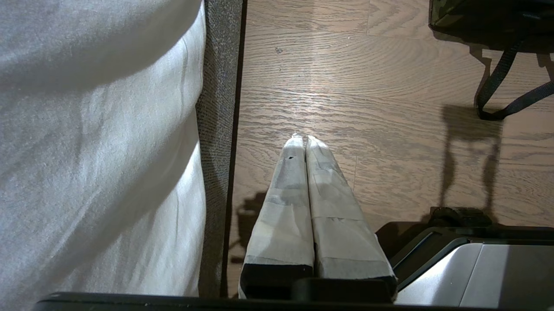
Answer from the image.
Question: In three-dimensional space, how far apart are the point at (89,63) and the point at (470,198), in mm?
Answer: 695 millimetres

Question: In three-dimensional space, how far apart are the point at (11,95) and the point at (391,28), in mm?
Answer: 645 millimetres

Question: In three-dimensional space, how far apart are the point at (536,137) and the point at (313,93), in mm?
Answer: 483 millimetres

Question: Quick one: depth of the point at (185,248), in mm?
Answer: 265 millimetres

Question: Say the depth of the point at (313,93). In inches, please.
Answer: 23.7 inches

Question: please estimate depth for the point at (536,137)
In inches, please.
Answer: 23.2 inches

